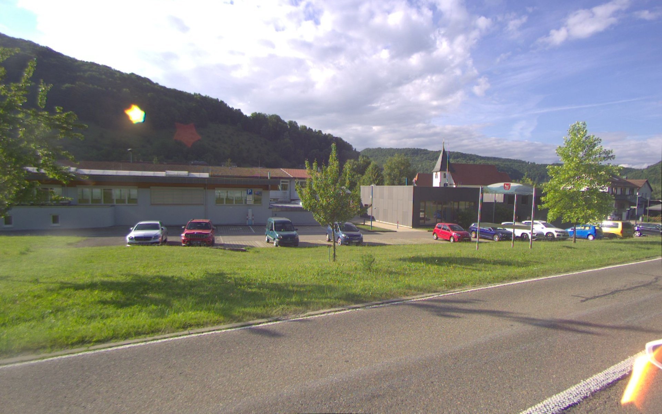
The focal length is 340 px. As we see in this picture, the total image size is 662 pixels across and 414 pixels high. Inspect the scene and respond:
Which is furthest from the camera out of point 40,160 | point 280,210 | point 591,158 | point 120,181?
point 280,210

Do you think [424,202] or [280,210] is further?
[424,202]

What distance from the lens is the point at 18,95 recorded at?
30.1 ft

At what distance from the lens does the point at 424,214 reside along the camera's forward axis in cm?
4291

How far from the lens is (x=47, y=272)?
30.4ft

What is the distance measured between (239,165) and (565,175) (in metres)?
50.7

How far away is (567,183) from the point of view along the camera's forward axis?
25.0 m

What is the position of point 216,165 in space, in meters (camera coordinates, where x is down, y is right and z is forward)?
(-7.25, -20.06, 58.30)

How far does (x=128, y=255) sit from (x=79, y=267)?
2.75 m

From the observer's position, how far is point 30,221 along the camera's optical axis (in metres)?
28.7

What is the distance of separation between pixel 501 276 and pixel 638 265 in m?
4.79

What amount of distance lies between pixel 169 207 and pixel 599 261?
1352 inches

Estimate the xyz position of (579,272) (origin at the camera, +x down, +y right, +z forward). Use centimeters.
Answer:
(146, 593, 817)

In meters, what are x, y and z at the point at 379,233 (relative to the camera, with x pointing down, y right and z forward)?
(2.17, 4.28, 31.55)

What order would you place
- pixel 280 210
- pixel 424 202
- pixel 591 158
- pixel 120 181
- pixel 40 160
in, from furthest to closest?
pixel 424 202 → pixel 280 210 → pixel 120 181 → pixel 591 158 → pixel 40 160

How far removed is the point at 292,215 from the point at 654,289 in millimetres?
34608

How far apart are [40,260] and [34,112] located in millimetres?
5437

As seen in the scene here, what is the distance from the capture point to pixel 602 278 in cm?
766

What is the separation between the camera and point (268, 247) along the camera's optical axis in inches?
820

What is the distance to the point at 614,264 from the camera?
952cm

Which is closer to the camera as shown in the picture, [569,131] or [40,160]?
[40,160]

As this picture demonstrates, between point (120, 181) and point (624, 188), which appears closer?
point (120, 181)

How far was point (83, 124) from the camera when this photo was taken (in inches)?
387
